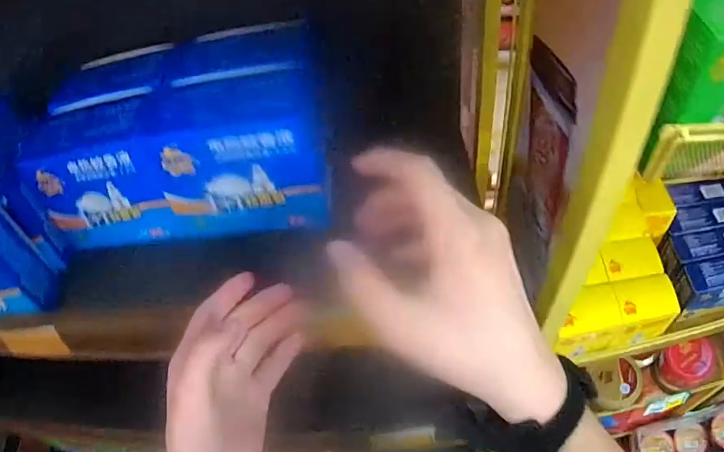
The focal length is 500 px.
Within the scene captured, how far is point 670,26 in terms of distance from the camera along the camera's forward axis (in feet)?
0.56

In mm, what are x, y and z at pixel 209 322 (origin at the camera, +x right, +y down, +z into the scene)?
(-102, 64, 319)

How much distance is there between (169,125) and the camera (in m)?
0.35

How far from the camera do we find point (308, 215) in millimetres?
402

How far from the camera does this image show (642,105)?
20.6cm

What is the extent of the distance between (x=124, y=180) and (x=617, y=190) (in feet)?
1.16

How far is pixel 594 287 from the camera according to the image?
43.5cm

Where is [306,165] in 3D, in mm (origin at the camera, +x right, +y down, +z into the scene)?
(-41, -44, 361)

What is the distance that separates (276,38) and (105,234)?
0.23 metres

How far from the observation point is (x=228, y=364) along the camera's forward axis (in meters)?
0.32

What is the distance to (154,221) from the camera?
40.6cm

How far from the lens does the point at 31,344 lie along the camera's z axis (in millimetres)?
391

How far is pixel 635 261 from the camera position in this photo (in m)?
0.44

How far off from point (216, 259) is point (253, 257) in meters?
0.03

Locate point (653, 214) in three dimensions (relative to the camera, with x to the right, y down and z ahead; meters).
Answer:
(0.315, -0.011, 0.474)
